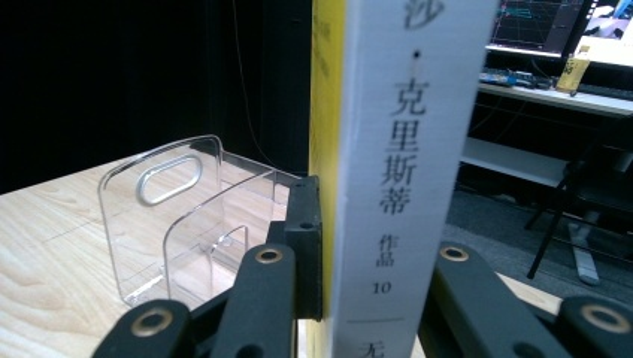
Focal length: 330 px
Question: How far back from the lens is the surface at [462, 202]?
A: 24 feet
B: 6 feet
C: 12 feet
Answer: B

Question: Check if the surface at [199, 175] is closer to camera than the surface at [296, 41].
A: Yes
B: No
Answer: A

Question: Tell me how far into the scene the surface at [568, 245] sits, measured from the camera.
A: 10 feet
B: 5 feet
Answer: B

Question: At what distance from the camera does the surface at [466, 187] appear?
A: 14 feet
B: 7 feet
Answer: B

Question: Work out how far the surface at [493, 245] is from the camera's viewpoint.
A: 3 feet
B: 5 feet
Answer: B

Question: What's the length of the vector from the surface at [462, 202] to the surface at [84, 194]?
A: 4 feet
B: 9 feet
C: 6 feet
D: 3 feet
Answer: C

